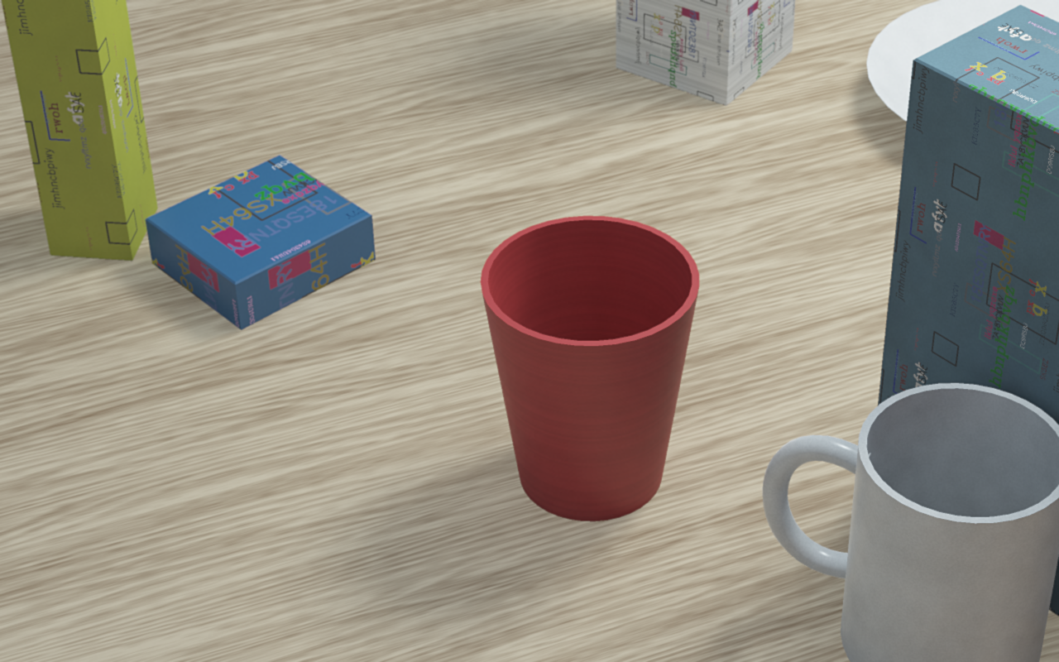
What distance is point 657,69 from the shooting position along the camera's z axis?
3.811 ft

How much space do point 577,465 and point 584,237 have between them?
95 mm

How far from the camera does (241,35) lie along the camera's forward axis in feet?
3.991

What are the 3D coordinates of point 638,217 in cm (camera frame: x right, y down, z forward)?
(5.4, -5.6, 106.7)

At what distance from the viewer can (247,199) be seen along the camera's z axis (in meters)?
1.037

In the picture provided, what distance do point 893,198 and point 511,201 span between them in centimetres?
19.0

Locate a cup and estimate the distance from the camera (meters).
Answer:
[590,390], 0.837 meters

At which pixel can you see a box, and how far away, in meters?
(261, 241), 1.009 meters

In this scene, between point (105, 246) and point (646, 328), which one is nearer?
point (646, 328)

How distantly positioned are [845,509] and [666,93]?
1.100ft

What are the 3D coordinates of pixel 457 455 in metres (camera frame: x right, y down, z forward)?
(-0.031, 0.054, 0.928)

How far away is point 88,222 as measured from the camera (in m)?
1.035

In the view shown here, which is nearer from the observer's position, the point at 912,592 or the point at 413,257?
the point at 912,592

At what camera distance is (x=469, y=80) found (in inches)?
46.18

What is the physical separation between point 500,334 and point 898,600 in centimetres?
18.4

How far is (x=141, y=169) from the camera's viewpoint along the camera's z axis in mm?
1049

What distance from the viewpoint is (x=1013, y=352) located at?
2.628 ft

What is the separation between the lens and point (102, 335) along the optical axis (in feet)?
3.282

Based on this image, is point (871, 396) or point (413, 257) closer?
point (871, 396)
